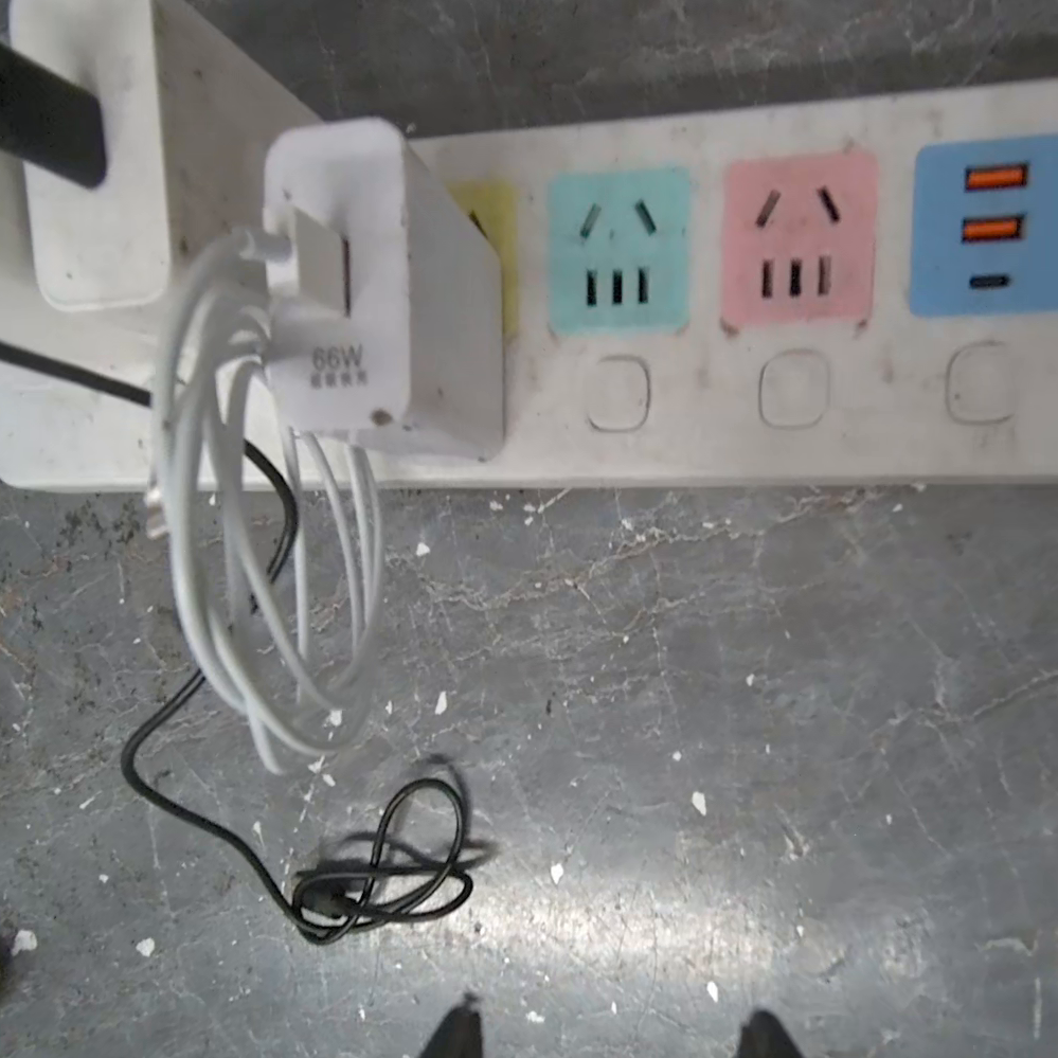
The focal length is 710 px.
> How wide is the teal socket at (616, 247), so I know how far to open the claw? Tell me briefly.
Just about 3.4 cm.
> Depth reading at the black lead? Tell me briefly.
About 11.8 cm from the camera.
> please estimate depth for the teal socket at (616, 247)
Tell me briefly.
About 17.0 cm.
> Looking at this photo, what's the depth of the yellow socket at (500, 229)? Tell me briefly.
Roughly 17.3 cm from the viewpoint.
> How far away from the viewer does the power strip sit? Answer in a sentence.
The depth is 17.1 cm.
